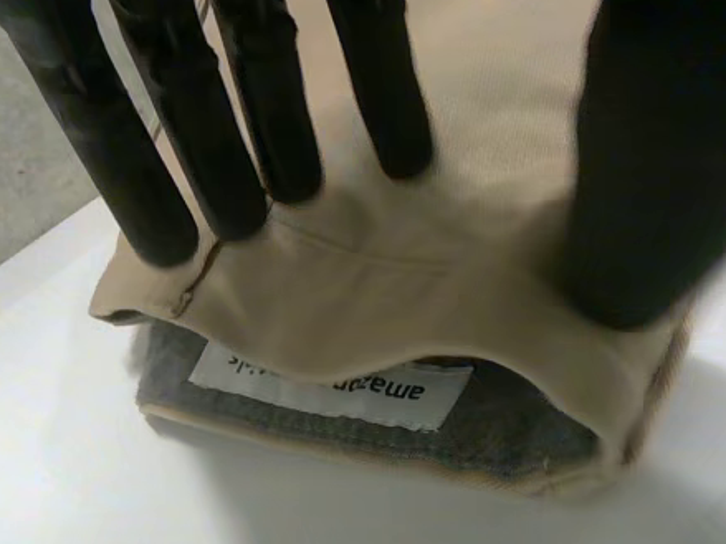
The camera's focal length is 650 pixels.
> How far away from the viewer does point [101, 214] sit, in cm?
51.3
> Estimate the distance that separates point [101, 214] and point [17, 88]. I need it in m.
0.119
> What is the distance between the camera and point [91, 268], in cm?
43.7
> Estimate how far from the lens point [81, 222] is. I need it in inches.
20.2
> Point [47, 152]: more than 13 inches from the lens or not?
yes
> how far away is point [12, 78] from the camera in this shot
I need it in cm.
50.5
